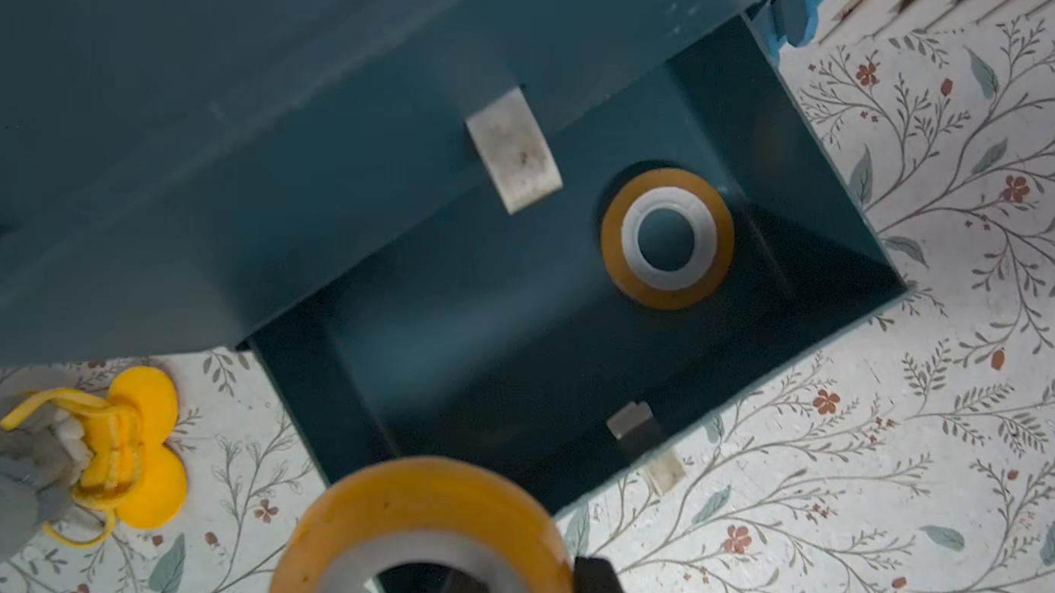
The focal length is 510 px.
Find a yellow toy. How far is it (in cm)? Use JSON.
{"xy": [133, 481], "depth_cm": 27.4}
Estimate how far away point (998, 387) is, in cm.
28.8
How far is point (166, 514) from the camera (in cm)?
27.7
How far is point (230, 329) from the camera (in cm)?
13.0
